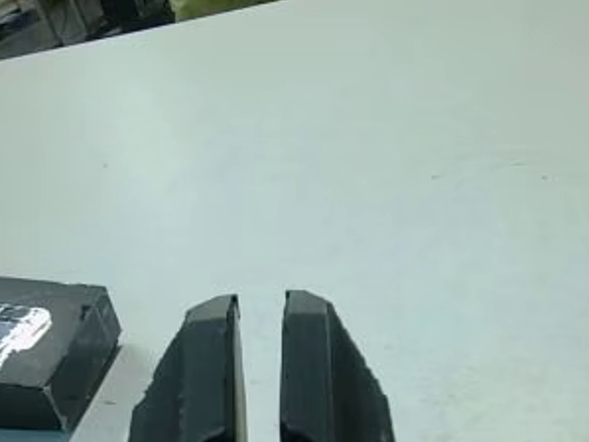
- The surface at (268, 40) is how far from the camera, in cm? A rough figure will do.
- Approximately 58 centimetres.
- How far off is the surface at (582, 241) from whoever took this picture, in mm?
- The depth is 238 millimetres.
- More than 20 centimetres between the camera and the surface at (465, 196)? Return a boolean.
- true
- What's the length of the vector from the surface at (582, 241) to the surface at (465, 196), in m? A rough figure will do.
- Close to 0.06 metres.
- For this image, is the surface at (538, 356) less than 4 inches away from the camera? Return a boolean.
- false
